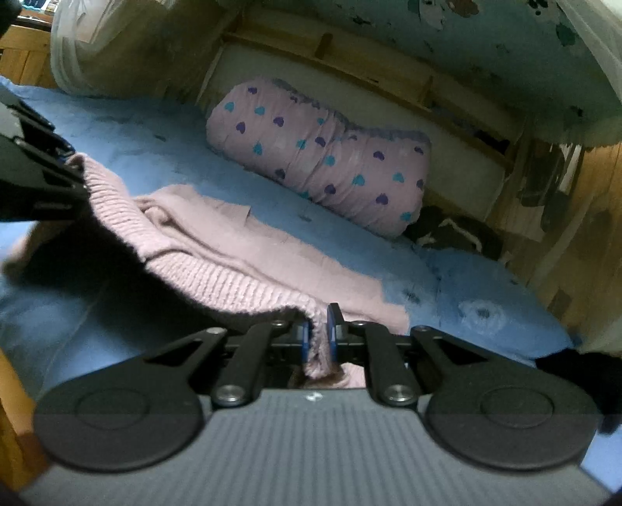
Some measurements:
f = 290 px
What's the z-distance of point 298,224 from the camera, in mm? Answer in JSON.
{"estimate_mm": 697}
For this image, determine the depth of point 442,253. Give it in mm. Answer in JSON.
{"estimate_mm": 966}
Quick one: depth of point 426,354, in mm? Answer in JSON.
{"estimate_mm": 75}
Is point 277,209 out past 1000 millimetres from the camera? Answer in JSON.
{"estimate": false}
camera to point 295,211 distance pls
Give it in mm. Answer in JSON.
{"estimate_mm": 805}
